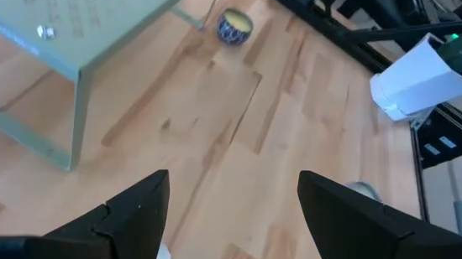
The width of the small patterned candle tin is 6 centimetres.
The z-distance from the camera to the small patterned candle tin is 45 centimetres.
